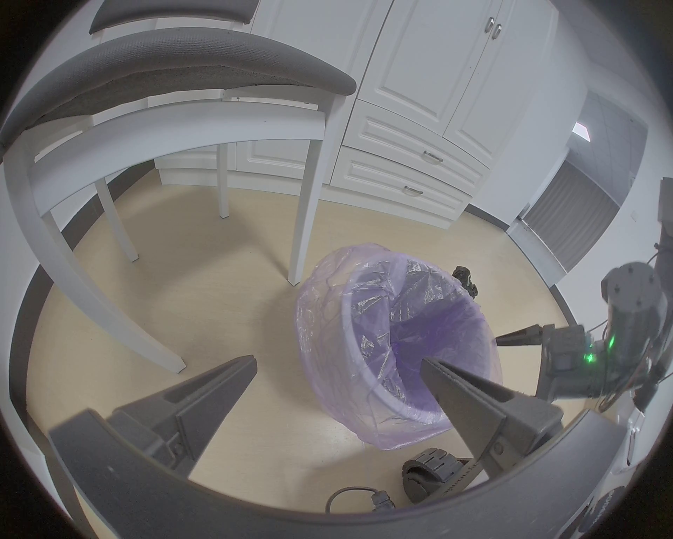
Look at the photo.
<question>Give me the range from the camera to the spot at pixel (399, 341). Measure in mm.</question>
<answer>319</answer>
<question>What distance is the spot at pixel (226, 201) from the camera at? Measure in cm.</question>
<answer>53.0</answer>
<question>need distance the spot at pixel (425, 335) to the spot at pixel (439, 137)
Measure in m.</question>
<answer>0.791</answer>
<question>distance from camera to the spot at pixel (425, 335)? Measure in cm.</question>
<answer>30.5</answer>
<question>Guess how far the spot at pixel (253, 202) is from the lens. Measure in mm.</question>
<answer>668</answer>
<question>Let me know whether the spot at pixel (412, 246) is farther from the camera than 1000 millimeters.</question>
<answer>No</answer>
